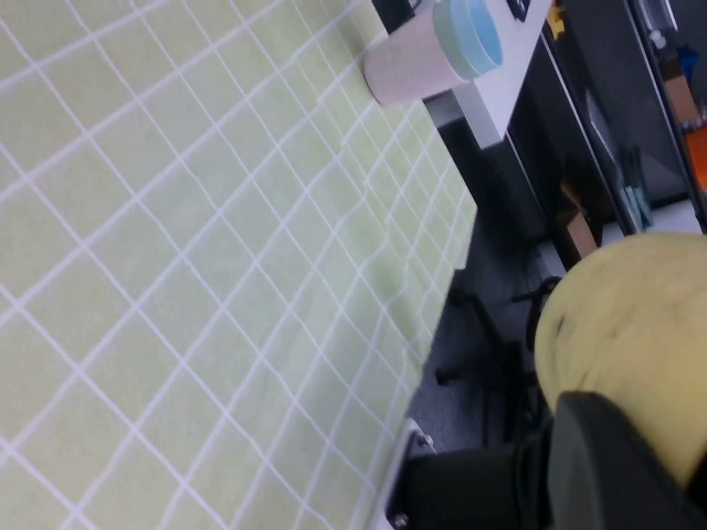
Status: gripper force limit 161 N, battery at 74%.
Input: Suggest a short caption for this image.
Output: Checked tablecloth with pink and blue cups
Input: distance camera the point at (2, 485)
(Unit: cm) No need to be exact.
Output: 27
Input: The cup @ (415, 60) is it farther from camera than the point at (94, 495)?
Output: Yes.
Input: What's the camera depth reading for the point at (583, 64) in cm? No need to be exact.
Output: 267
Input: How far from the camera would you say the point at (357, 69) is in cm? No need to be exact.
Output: 64
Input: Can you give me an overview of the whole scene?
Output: A pale green cloth with white grid lines covers most of the view, and it looks mostly bare. Near its top edge are a pink cup and a blue one, next to a white surface. On the right are a blurry yellow rounded object with dark parts below it, and behind it a dark floor and shelves holding assorted items.
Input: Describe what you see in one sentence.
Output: A tilted view over a pale green tablecloth with a white grid pattern, with a pink and a blue cup at its far edge, a rounded yellow object at the right, and dark shelving behind.
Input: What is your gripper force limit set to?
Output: 161 N
